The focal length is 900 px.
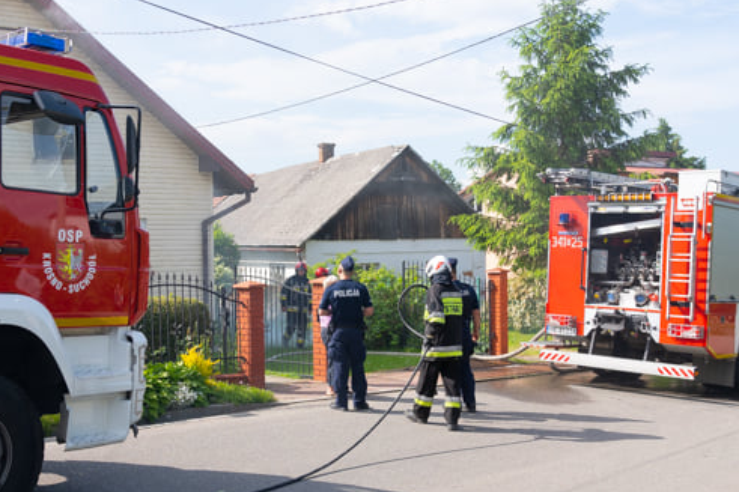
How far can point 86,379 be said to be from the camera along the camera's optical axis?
573 cm

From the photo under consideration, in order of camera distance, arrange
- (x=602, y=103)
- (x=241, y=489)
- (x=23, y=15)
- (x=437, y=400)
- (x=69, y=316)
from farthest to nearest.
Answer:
1. (x=602, y=103)
2. (x=23, y=15)
3. (x=437, y=400)
4. (x=241, y=489)
5. (x=69, y=316)

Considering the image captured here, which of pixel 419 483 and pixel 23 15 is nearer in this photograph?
pixel 419 483

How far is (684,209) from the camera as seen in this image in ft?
39.6

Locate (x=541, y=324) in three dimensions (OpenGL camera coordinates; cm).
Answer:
(435, -200, -2318)

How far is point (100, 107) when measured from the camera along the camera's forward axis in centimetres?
599

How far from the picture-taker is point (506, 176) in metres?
22.9

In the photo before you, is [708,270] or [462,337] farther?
[708,270]

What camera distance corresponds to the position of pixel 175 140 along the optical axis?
18.2 metres

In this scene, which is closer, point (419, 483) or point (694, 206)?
point (419, 483)

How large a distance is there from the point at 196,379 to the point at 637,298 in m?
6.11

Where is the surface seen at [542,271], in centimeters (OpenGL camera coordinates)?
(422, -63, -2227)

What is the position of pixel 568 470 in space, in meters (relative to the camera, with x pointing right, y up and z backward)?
(1.66, -1.88, -7.62)

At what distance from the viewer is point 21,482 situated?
532 cm

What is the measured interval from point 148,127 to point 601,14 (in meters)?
11.1

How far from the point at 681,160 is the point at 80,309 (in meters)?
50.9

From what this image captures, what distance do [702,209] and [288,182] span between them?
2746 centimetres

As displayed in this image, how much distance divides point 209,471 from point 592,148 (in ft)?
56.4

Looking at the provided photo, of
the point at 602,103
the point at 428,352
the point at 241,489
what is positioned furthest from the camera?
the point at 602,103

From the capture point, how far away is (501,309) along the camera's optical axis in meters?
16.1

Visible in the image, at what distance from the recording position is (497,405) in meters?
11.2

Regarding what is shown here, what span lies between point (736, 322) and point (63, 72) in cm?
993

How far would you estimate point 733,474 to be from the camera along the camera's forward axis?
767cm
